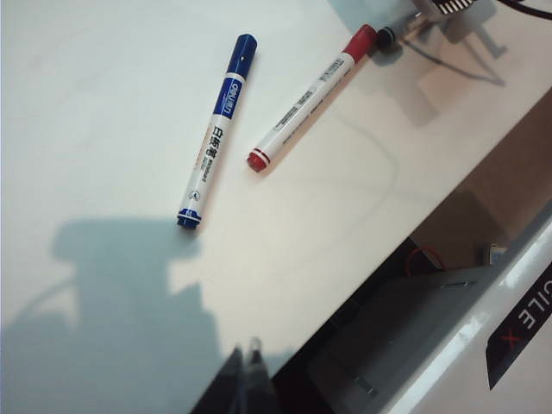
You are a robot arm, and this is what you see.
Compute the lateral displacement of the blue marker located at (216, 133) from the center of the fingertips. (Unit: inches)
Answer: Should be 1.5 inches left.
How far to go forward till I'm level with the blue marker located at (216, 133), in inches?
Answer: Roughly 7.7 inches.
